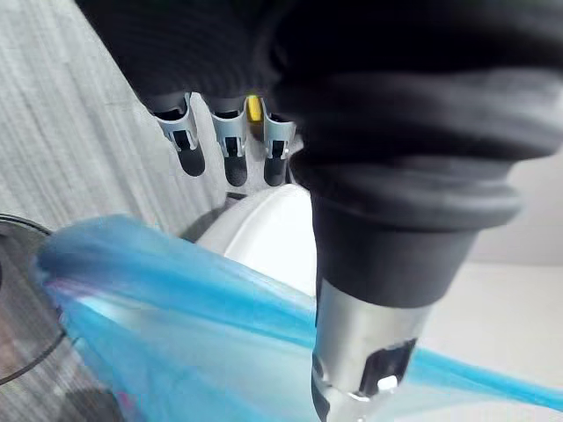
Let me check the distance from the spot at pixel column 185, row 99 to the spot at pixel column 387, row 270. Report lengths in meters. 0.097
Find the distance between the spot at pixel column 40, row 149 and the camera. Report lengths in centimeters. 51.4
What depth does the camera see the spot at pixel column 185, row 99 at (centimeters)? 10.6
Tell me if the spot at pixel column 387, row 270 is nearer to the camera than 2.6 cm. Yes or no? no
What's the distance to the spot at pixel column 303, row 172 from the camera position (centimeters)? 6.6
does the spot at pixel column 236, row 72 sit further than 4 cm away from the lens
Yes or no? yes
